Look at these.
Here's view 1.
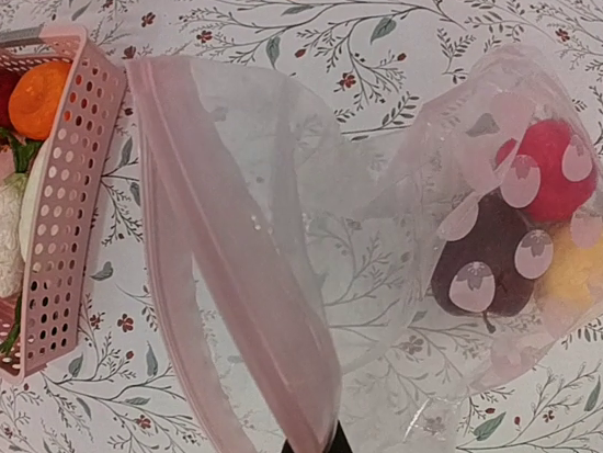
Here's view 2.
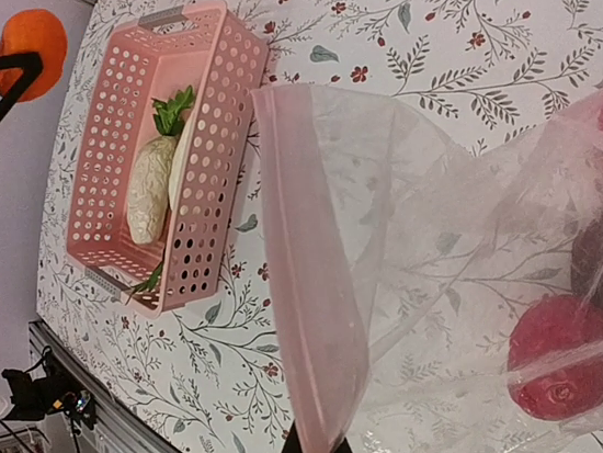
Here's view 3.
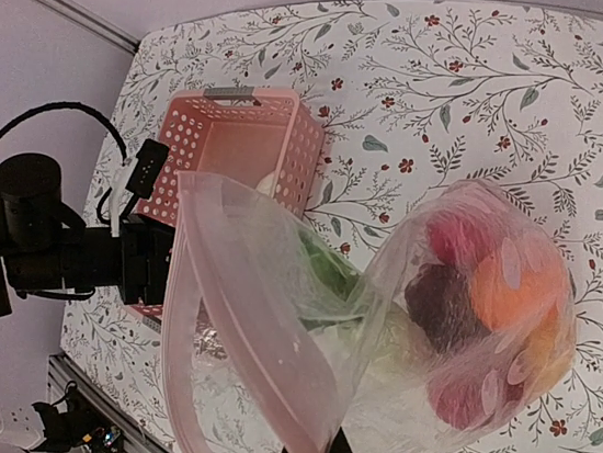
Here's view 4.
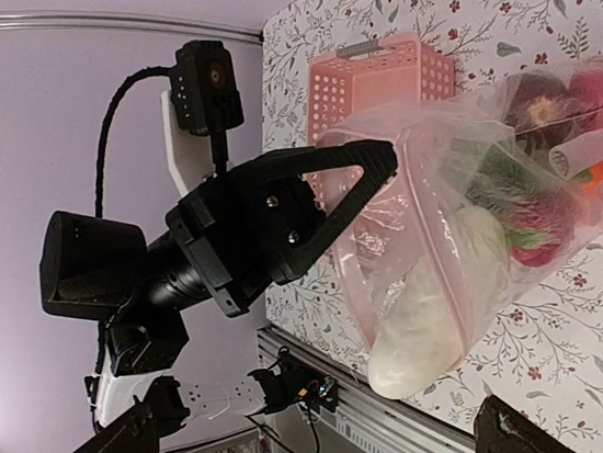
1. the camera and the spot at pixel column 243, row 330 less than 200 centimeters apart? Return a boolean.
True
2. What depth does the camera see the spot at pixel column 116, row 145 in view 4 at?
It's roughly 69.9 centimeters from the lens.
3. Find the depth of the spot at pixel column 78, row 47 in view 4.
I'd say 62.2 centimeters.
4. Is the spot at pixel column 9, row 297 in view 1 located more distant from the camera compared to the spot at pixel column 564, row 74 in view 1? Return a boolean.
True
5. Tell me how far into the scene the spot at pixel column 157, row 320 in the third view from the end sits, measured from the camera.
42.9 centimeters, roughly.
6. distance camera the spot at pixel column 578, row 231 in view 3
The spot at pixel column 578, row 231 in view 3 sits about 28.8 centimeters away.
